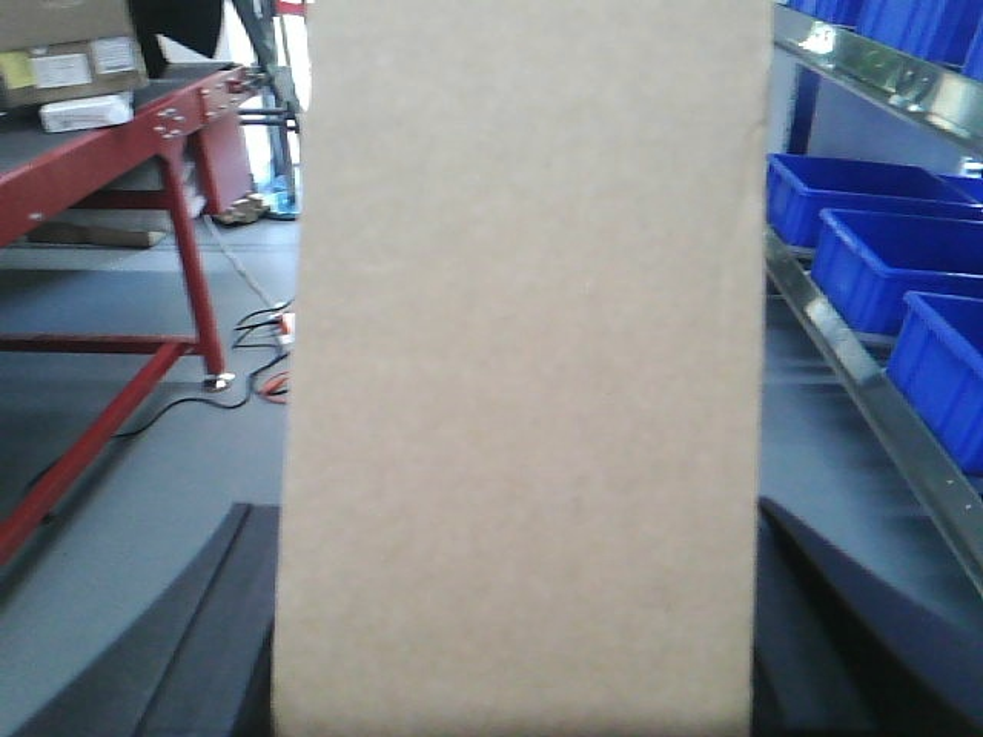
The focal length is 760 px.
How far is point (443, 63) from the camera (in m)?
0.08
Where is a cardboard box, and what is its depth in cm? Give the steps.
Location: (522, 307)
Edges: (294, 360), (761, 376)
Apparent size = √((761 - 294)² + (376 - 360)²) = 467 px
Real size ≈ 4.7 cm
Distance from the camera = focal length · real size / apparent size = 760 · 4.7 / 467 = 7.6 cm
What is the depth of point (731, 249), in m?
0.08
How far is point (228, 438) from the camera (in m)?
1.68
